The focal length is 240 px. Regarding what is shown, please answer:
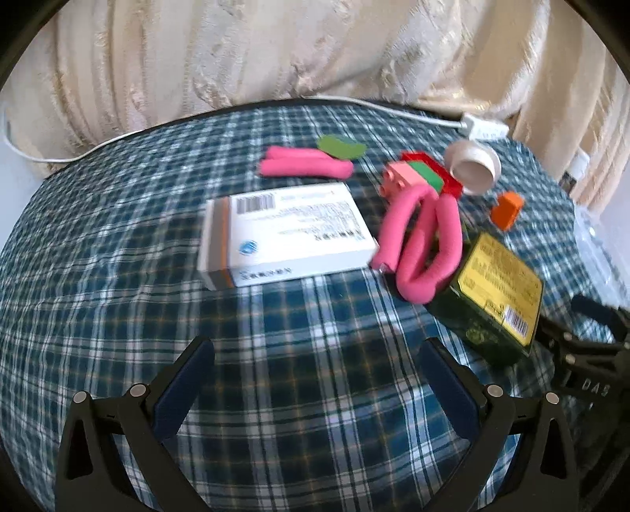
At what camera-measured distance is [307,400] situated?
0.104m

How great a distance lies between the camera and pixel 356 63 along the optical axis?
293mm

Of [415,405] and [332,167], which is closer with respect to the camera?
[415,405]

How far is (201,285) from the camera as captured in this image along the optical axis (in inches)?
5.45

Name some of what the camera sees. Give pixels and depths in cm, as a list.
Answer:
- dark green tea box (492,291): 10.8 cm
- white medicine box (283,232): 13.8 cm
- bent pink foam roller (425,244): 13.9 cm

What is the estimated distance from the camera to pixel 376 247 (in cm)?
13.9

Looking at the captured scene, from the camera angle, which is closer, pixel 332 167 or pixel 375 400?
pixel 375 400

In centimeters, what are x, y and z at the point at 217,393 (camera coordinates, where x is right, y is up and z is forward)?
(-4.9, -6.4, 10.3)

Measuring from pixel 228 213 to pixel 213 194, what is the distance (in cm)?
6.4

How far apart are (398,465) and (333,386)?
0.181 feet

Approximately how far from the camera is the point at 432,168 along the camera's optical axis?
20.0 cm

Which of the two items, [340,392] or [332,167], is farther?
[332,167]

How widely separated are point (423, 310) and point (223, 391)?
122 millimetres

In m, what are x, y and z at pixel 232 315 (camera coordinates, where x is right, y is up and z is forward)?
(-0.047, -0.028, 0.128)

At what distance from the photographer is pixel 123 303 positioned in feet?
0.411

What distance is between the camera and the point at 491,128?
33.4 cm

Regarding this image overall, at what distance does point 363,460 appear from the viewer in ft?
0.279

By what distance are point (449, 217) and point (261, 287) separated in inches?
4.73
